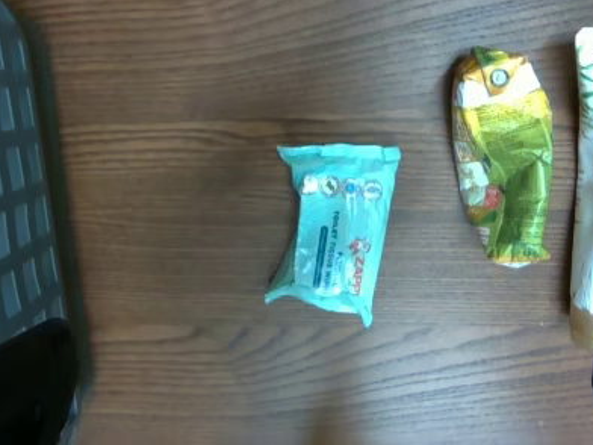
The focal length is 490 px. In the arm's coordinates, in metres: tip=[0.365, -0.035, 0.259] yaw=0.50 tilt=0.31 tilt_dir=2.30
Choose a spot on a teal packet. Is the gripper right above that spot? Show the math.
Teal packet: at (344, 173)
Going straight down, the gripper lands at: (350, 168)
Gap right in the image: about -0.005 m
Gap up in the image: about -0.003 m
Image right, in the arm's axes = (cos(yaw), sin(yaw)) = (cos(0.50), sin(0.50)) = (0.878, 0.479)
Image up, in the arm's axes = (-sin(yaw), cos(yaw)) = (-0.479, 0.878)
Move = gap right * image right + gap up * image up = -0.005 * (0.878, 0.479) + (-0.003) * (-0.479, 0.878) = (-0.003, -0.005) m
New position = tip + move = (0.365, -0.035) + (-0.003, -0.005) = (0.362, -0.040) m
Length of the move = sqrt((-0.003)^2 + (-0.005)^2) = 0.006 m
Lined up (within 0.02 m)? 0.006 < 0.02, so yes
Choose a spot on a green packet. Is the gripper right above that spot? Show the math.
Green packet: at (501, 106)
Going straight down, the gripper lands at: (350, 168)
Gap right in the image: about 0.089 m
Gap up in the image: about 0.045 m
Image right, in the arm's axes = (cos(yaw), sin(yaw)) = (cos(0.50), sin(0.50)) = (0.878, 0.479)
Image up, in the arm's axes = (-sin(yaw), cos(yaw)) = (-0.479, 0.878)
Move = gap right * image right + gap up * image up = 0.089 * (0.878, 0.479) + 0.045 * (-0.479, 0.878) = (0.057, 0.082) m
New position = tip + move = (0.365, -0.035) + (0.057, 0.082) = (0.422, 0.047) m
Length of the move = sqrt(0.057^2 + 0.082^2) = 0.100 m
Lined up (within 0.02 m)? 0.100 >= 0.02, so no
